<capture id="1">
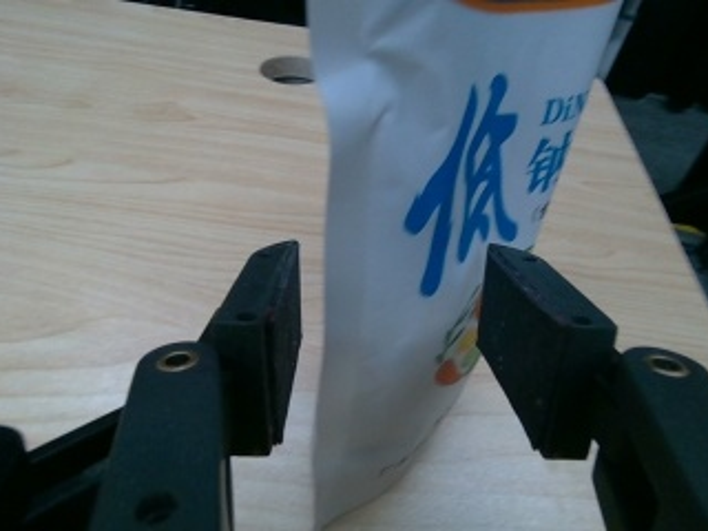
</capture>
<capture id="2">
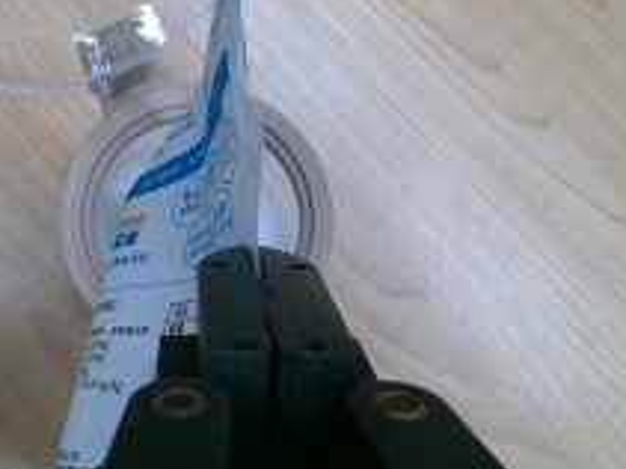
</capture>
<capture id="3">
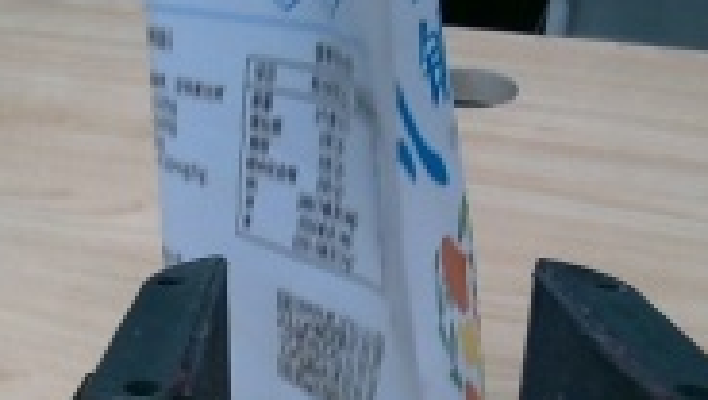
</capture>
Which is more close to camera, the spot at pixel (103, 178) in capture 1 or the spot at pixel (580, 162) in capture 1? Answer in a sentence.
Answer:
Between the spot at pixel (103, 178) in capture 1 and the spot at pixel (580, 162) in capture 1, the one more in the foreground is the spot at pixel (103, 178) in capture 1.
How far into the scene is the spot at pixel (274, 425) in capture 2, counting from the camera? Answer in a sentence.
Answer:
From where the picture was taken, the spot at pixel (274, 425) in capture 2 is about 3.3 inches away.
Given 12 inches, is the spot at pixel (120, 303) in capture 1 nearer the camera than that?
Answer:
Yes
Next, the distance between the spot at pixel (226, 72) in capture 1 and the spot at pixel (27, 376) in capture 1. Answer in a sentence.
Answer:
In the real scene, the spot at pixel (226, 72) in capture 1 and the spot at pixel (27, 376) in capture 1 are separated by 10.1 inches, point to point.
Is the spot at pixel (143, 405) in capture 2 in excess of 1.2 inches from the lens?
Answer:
Yes
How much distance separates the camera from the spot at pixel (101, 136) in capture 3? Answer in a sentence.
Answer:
The estimated depth of the spot at pixel (101, 136) in capture 3 from the camera is 14.4 inches.
